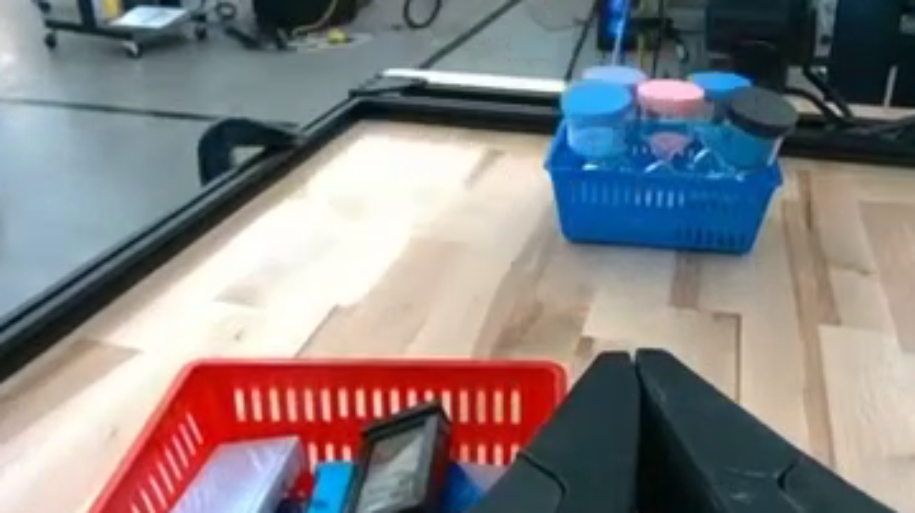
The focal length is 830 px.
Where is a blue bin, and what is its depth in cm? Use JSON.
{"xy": [667, 209], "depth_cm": 53.5}
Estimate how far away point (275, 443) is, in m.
0.32
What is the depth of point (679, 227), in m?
0.54
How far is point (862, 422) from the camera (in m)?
0.39
